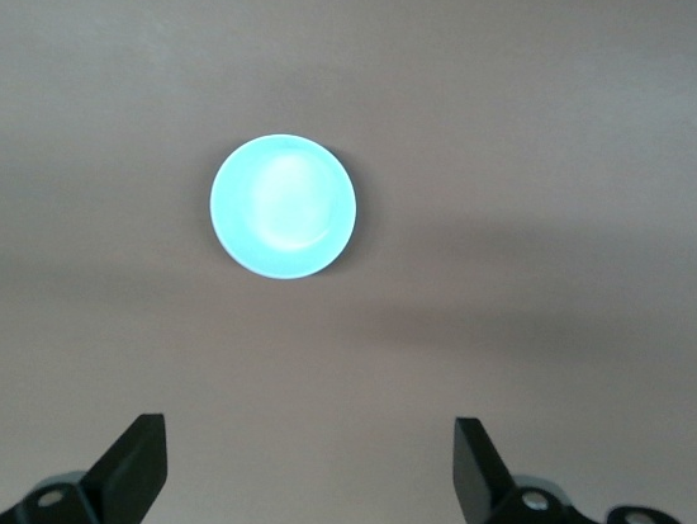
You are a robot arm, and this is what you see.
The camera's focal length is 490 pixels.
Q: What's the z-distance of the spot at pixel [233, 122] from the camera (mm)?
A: 425
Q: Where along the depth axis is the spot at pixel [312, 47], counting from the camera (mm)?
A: 408
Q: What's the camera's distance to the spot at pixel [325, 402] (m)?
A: 0.493
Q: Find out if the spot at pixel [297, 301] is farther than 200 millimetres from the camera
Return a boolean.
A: True
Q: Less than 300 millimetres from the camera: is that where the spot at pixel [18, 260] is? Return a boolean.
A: False
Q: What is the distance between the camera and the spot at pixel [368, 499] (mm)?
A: 521
